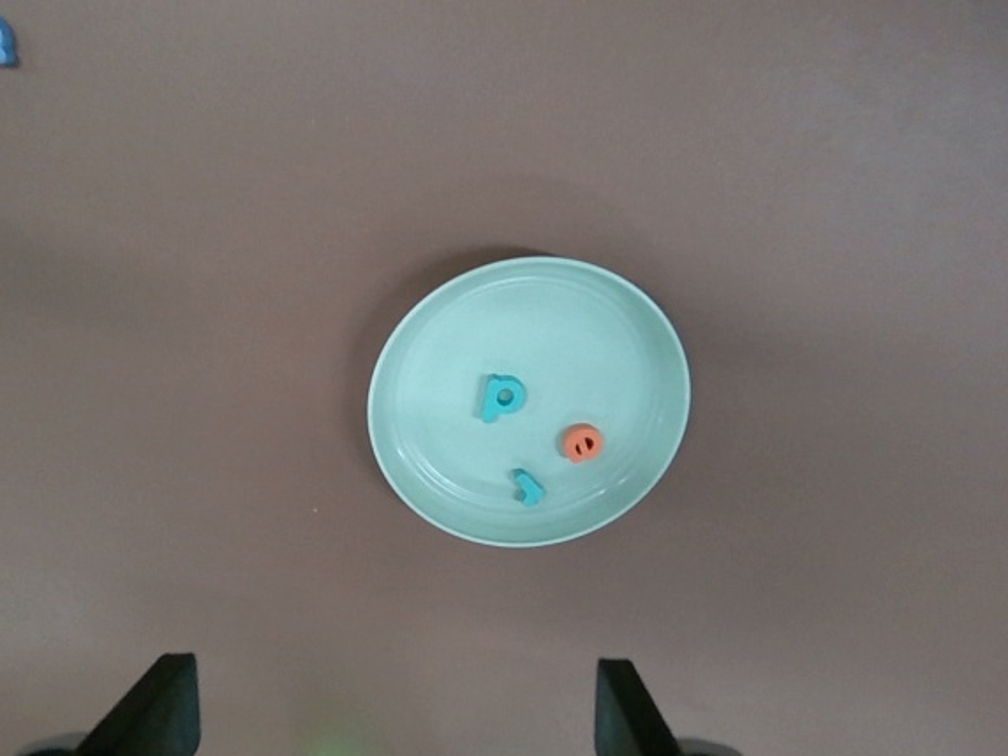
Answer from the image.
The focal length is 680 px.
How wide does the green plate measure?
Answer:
Approximately 20 cm.
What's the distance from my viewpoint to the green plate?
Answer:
Approximately 42 cm.
